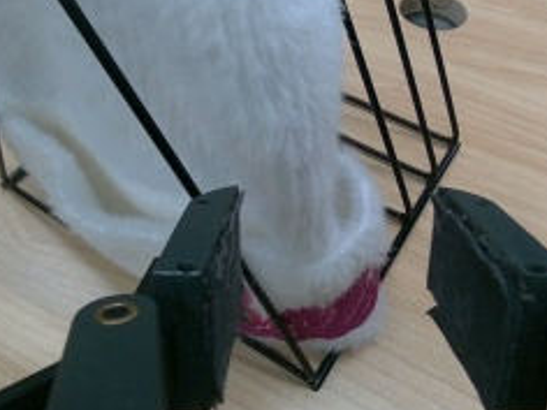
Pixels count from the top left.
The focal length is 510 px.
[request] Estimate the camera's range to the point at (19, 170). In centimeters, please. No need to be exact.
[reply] 27 cm
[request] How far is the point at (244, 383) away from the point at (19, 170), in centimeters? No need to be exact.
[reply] 17 cm
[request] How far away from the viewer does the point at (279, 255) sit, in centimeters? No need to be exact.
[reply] 18 cm
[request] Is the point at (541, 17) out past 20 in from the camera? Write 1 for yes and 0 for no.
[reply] 0
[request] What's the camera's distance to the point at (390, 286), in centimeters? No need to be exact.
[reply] 23 cm
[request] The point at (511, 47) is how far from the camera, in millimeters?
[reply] 335 mm
